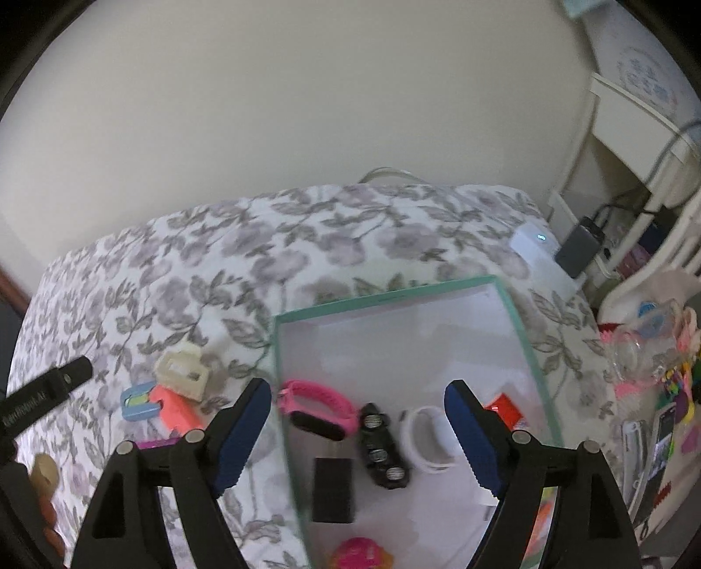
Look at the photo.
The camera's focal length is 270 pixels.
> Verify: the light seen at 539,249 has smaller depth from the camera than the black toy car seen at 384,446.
no
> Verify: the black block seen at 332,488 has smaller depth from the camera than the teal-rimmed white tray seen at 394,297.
yes
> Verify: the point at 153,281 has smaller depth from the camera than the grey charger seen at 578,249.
no
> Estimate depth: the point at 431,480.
about 18.7 centimeters
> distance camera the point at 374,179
about 41.3 centimeters
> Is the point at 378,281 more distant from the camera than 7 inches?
yes
